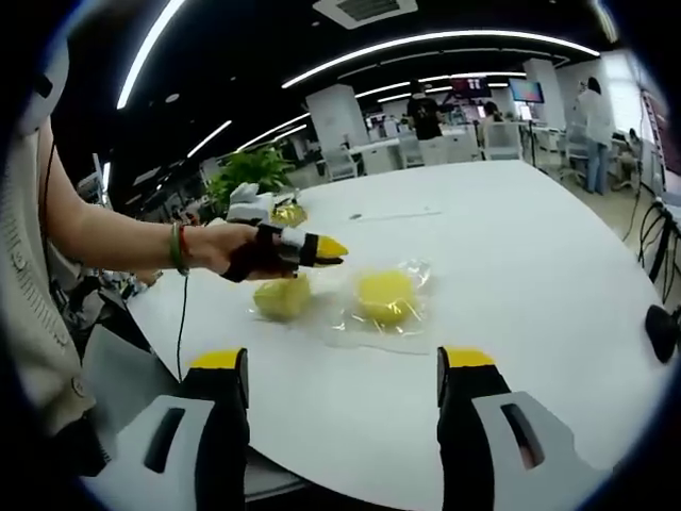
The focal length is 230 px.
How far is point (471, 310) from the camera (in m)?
0.25
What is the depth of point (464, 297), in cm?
27.5
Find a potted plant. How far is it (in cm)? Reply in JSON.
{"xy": [261, 165], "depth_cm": 79.6}
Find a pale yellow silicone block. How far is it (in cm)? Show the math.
Location: (386, 297)
Endpoints: (358, 302), (414, 293)
Size in pixels = sqrt((414 - 358)^2 + (302 - 293)^2) = 57 px
Physical size ≈ 7.6 cm
Depth = focal length * physical size / size in pixels = 230 * 7.6 / 57 = 30.7 cm
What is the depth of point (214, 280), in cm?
59.3
